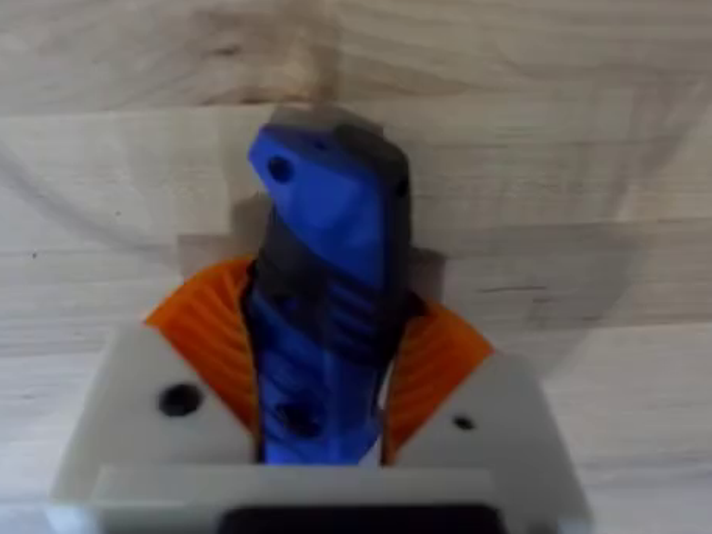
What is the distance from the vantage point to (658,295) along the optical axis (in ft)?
0.705

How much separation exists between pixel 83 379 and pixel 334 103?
0.474ft

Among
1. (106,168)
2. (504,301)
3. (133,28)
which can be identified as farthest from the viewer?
(504,301)

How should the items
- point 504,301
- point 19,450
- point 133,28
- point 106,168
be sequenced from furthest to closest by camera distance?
point 19,450
point 504,301
point 106,168
point 133,28

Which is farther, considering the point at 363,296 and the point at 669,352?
the point at 669,352

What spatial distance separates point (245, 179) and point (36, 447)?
0.509 ft

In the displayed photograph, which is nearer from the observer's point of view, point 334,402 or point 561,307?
point 334,402

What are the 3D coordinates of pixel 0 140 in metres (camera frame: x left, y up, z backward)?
(0.108, 0.038, -0.165)

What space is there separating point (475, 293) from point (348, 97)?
8.5cm

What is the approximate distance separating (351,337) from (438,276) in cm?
4.1

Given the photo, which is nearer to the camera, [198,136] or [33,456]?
[198,136]

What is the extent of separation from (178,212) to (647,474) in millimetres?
236

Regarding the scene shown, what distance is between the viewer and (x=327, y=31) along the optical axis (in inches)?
6.19

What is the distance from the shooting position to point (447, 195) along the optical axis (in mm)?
187

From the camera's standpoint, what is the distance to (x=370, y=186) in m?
0.169

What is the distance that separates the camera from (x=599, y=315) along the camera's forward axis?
0.218 meters

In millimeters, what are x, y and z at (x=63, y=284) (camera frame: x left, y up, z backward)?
(103, -6, -193)

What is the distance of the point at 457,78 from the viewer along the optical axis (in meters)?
0.167

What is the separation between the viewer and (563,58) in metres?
0.167

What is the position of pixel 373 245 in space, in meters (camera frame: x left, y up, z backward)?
(-0.005, 0.007, -0.174)

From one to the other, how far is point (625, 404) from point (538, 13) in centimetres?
16.4

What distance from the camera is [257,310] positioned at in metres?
0.186

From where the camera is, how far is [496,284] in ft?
0.679
